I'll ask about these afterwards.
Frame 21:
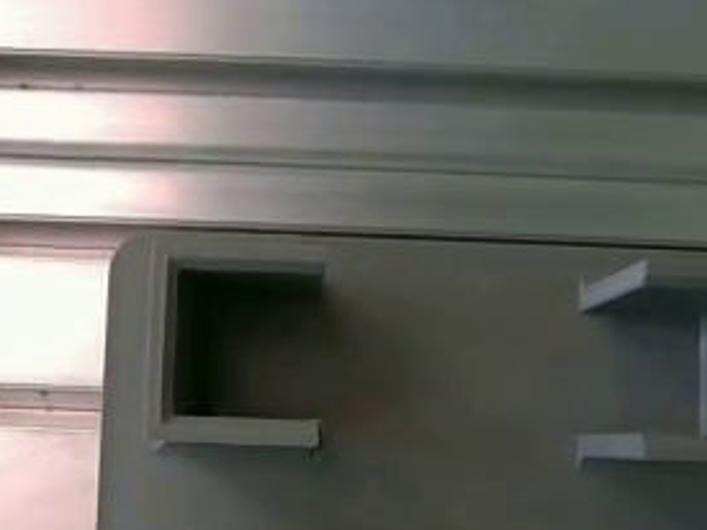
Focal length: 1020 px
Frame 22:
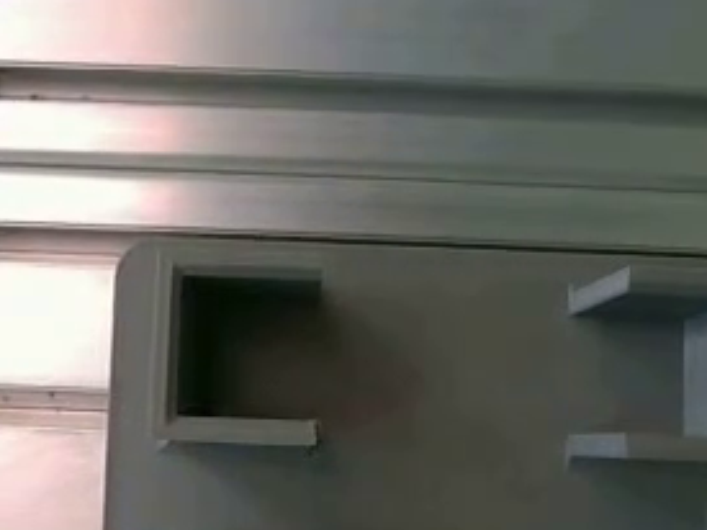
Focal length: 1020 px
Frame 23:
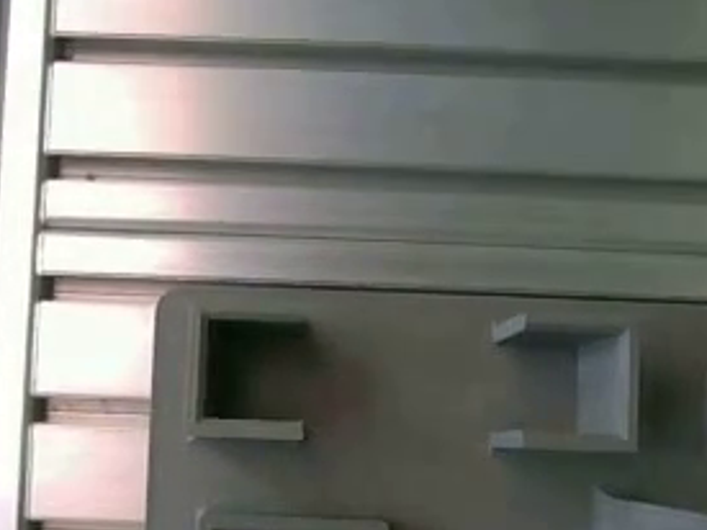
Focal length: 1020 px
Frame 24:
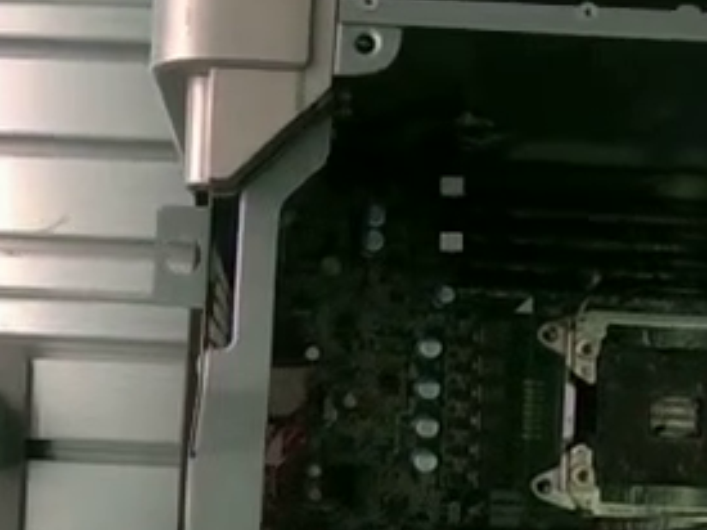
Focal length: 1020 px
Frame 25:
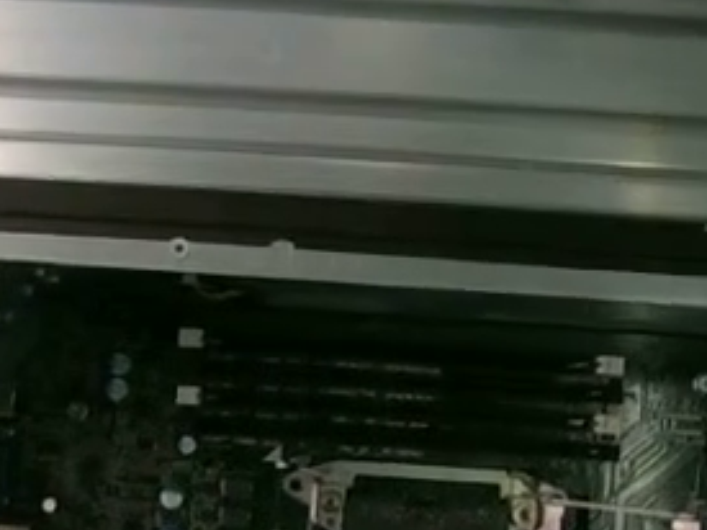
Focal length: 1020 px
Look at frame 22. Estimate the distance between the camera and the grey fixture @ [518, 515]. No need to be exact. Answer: 238 mm
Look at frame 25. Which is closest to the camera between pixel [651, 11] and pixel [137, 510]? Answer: Pixel [137, 510]
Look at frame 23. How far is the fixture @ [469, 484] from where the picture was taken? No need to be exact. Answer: 322 mm
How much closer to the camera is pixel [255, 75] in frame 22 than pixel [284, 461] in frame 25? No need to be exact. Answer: 107 mm
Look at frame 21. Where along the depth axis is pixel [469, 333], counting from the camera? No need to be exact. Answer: 236 mm
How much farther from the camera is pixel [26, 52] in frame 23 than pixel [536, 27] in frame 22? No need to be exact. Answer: 73 mm
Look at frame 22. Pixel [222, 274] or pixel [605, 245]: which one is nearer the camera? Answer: Pixel [222, 274]
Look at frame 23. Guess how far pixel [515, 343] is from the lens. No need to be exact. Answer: 322 mm
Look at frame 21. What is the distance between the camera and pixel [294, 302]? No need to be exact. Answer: 233 mm
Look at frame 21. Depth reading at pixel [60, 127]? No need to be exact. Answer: 243 mm
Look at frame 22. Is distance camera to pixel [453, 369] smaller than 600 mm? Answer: Yes
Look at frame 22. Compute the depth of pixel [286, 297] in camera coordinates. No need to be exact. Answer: 236 mm
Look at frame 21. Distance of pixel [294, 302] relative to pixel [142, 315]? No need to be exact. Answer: 35 mm
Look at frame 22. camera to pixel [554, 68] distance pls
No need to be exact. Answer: 264 mm
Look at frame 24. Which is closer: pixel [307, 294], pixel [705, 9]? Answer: Pixel [705, 9]
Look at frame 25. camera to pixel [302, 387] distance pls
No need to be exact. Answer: 369 mm
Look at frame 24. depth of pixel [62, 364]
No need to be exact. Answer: 389 mm
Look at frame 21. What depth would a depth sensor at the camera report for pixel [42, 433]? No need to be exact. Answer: 231 mm
